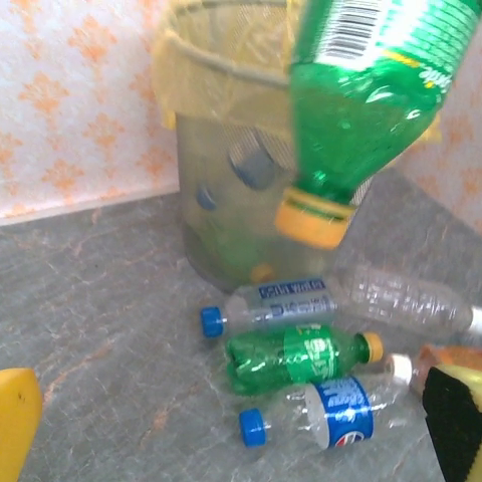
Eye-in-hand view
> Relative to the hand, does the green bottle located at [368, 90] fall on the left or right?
right
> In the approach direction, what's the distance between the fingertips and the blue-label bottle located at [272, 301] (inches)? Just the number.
11.1
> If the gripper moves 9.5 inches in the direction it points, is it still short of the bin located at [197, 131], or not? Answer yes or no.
yes
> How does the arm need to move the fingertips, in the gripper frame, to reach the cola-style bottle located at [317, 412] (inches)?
3.1 right; 8.2 down; 6.9 forward
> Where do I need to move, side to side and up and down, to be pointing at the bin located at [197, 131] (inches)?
1.2 left; 0.1 up
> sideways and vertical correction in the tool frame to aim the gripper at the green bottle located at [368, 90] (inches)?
1.8 right; 2.4 up
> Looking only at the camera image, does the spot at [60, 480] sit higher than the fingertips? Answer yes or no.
no
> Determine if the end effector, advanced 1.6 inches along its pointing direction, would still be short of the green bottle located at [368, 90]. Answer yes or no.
yes
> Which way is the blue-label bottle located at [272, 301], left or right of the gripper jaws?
right
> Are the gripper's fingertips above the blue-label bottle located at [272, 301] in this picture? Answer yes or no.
no
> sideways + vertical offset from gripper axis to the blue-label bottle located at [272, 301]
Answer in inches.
1.9 right; 6.6 down
